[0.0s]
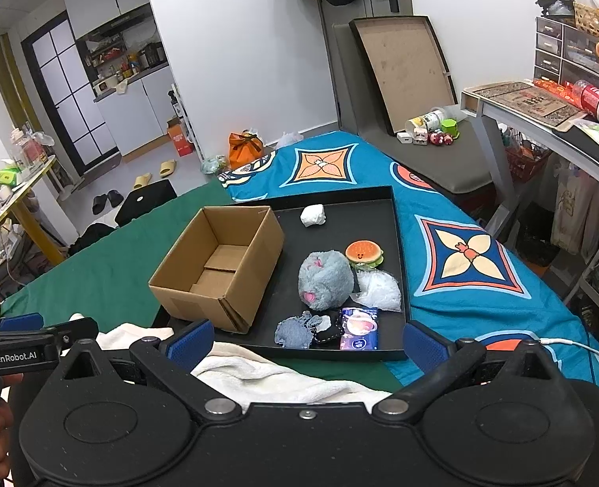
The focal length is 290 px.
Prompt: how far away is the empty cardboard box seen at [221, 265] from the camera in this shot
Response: 53.0 centimetres.

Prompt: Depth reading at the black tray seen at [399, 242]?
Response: 46.8 centimetres.

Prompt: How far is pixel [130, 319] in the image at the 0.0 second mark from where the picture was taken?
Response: 50.0 centimetres.

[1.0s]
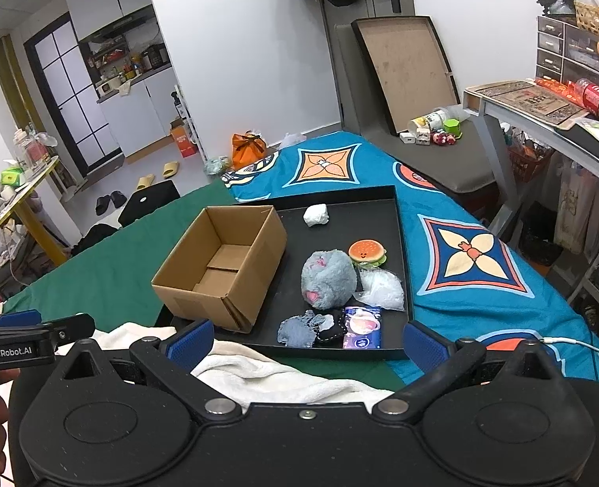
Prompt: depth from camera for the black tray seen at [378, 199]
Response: 57.0 centimetres.

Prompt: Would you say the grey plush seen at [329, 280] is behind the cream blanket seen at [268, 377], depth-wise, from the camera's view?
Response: Yes.

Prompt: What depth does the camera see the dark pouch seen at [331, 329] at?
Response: 37.6 centimetres.

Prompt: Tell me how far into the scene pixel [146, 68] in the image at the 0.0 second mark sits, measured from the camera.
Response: 213.3 centimetres.

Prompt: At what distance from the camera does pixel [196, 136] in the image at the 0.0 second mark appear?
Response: 153.8 centimetres.

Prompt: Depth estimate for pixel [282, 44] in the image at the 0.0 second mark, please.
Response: 138.1 centimetres.

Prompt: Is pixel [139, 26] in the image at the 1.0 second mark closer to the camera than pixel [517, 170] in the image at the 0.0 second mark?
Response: No.

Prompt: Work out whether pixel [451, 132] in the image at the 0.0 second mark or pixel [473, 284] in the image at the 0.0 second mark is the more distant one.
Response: Pixel [451, 132] in the image at the 0.0 second mark.

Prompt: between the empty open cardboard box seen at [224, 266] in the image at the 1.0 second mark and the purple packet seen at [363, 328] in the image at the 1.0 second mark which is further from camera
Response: The empty open cardboard box.

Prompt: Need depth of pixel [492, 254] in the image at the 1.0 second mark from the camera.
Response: 41.1 centimetres.

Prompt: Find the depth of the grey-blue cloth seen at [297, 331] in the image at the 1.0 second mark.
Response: 38.9 centimetres.

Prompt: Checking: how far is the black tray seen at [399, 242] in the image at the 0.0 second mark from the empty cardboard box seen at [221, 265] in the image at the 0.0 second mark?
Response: 31.7 centimetres.

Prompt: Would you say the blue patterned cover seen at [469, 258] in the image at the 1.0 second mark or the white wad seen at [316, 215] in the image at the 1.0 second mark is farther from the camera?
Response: The white wad.

